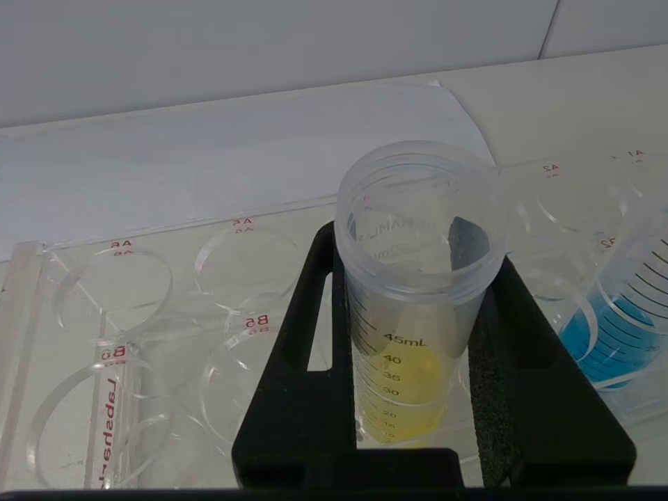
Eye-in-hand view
Depth estimate for the white paper sheet @ (203, 153), please.
=> approximately 27.0 cm
Along the optical axis, what's the offset from the spot at pixel (627, 205) to the spot at pixel (375, 40)?
=> approximately 5.8 cm
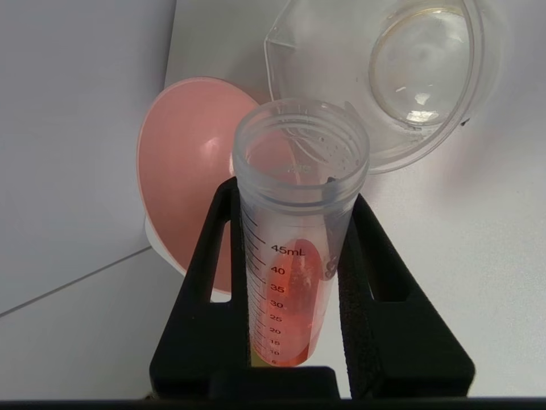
Depth estimate for the red test tube @ (294, 238), please.
=> approximately 9.9 cm
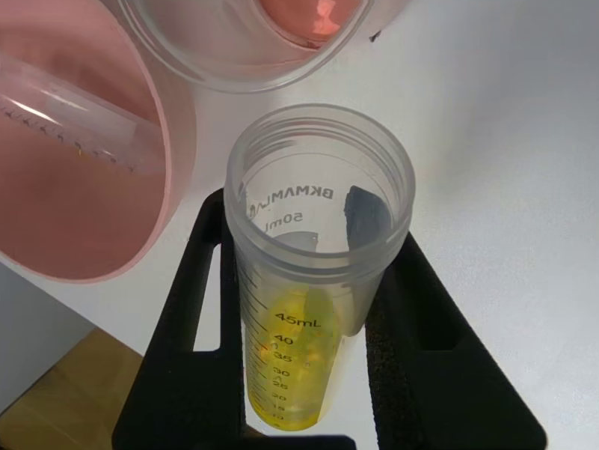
Depth estimate for the pink bowl @ (6, 208), please.
=> approximately 25.3 cm
